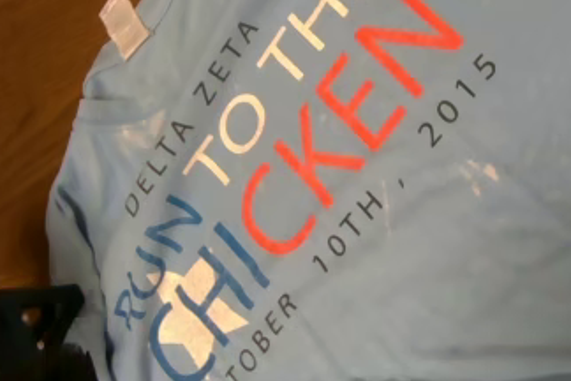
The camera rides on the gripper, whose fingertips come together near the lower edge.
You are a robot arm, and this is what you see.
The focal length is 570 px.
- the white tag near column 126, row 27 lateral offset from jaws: 6.5 inches to the left
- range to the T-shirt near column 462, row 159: 12.9 inches
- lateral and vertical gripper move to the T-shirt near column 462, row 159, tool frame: 2.5 inches to the right, 2.4 inches down
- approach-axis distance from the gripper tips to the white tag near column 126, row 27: 13.6 inches
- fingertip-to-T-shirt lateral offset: 2.5 inches to the right
